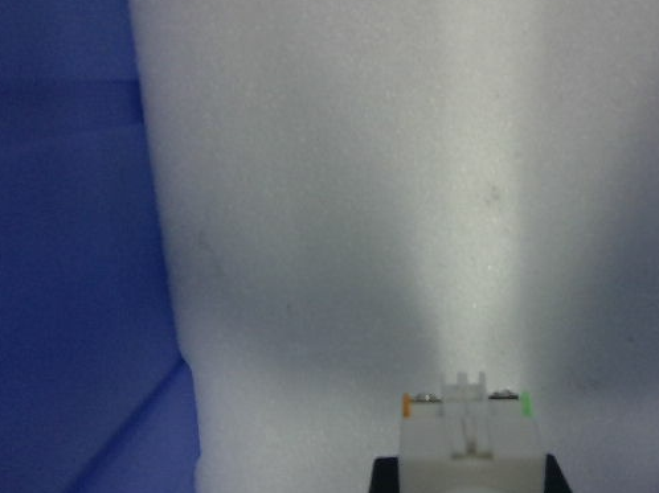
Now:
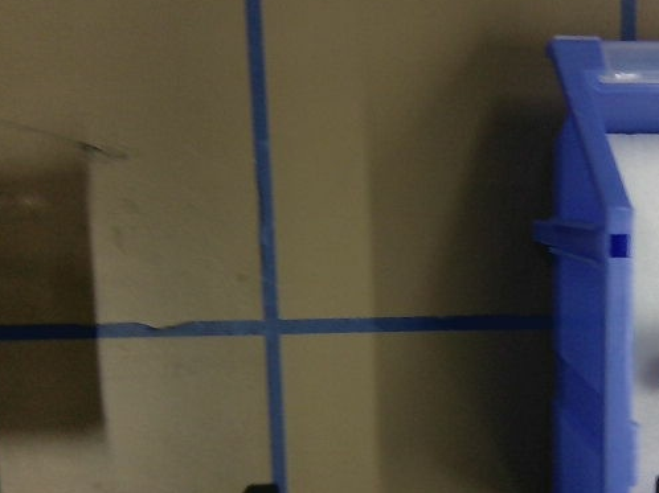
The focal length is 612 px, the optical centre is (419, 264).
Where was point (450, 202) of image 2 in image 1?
out of view
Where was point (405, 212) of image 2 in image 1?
out of view
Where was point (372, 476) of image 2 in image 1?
out of view
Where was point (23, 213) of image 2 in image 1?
out of view
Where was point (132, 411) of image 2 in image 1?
out of view
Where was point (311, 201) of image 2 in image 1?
out of view
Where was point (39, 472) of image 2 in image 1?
out of view
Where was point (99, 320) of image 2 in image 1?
out of view
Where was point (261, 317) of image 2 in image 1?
out of view
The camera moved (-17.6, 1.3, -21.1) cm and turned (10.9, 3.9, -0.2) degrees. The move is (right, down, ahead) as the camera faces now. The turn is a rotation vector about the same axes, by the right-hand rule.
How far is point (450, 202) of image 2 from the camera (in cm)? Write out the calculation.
Same point in image 1: out of view, so can't triangulate
Depth by eye ≈ 39.8 cm
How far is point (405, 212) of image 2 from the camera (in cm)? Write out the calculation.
Same point in image 1: out of view, so can't triangulate
Depth by eye ≈ 39.7 cm
